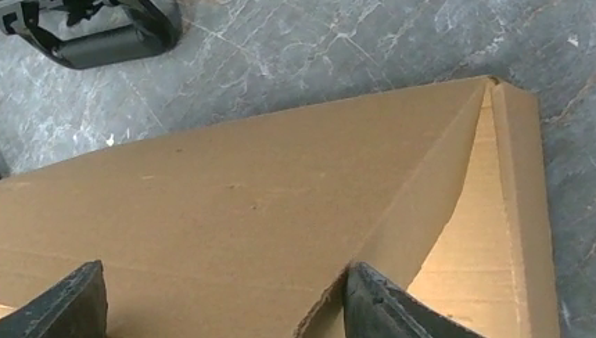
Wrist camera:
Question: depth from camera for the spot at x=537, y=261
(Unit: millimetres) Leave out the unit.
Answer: 286

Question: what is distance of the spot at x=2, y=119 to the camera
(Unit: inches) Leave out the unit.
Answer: 21.8

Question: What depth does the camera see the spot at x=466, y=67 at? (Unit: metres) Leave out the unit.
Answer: 0.319

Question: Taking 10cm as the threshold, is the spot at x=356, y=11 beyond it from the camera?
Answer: Yes.

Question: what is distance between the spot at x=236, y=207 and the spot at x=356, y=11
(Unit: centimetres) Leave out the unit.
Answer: 18.7

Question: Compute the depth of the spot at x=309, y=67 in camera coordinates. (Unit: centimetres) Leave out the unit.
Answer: 36.8

